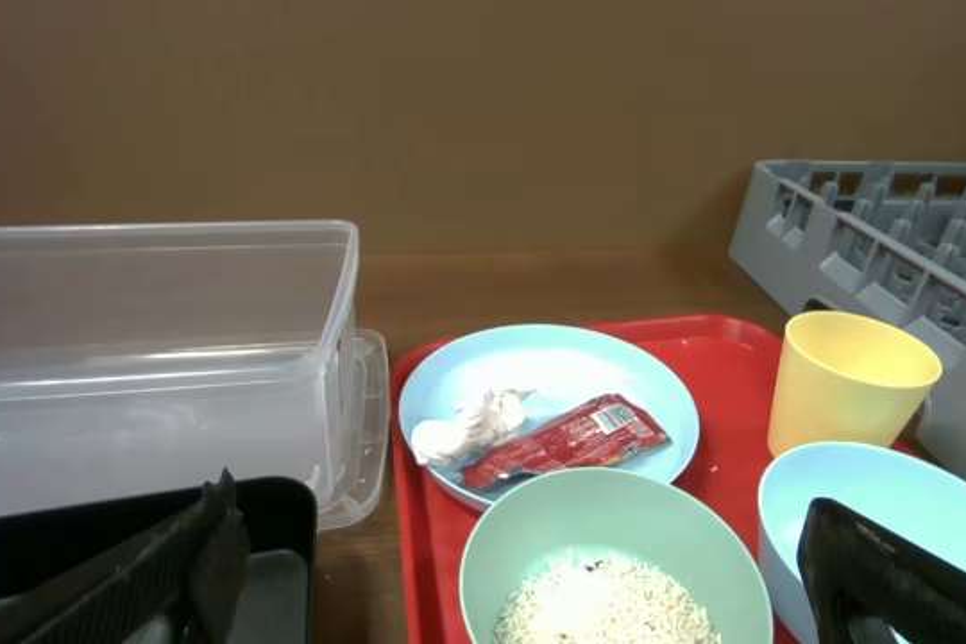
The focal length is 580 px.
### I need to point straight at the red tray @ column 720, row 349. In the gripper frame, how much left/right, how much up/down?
Right: 157 mm, down: 149 mm.

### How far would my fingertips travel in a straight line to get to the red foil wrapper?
259 mm.

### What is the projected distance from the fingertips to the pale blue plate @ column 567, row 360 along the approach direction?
304 mm.

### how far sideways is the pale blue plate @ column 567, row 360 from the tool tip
Right: 33 mm.

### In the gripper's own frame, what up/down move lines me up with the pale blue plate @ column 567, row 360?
Down: 141 mm.

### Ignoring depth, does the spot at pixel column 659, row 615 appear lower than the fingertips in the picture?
Yes.

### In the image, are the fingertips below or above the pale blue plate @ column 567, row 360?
Below.

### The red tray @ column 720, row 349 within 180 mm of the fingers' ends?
No.

